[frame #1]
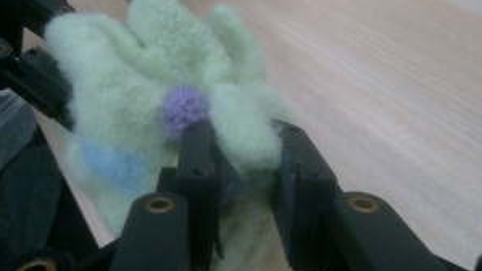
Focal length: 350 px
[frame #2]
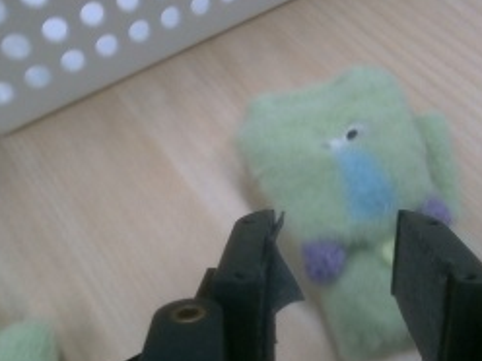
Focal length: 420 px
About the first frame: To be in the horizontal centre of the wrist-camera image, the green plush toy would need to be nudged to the right.
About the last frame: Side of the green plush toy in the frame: right.
